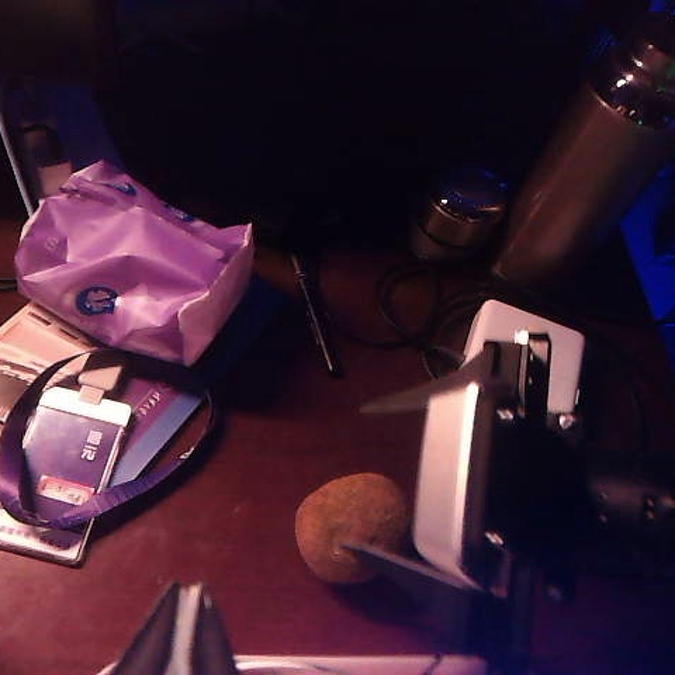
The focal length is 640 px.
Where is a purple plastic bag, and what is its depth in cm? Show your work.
Position in the image: (142, 274)
Edge pixels: (30, 219), (232, 308)
Size in the image = √((232 - 30)² + (308 - 219)²) = 221 px
Actual size ≈ 14.4 cm
Depth = focal length · actual size / size in the image = 640 · 14.4 / 221 = 41.7 cm
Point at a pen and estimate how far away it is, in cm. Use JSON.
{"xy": [308, 284], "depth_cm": 51.4}
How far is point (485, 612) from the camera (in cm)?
28.3
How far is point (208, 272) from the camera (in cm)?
40.1
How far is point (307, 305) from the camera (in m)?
0.50
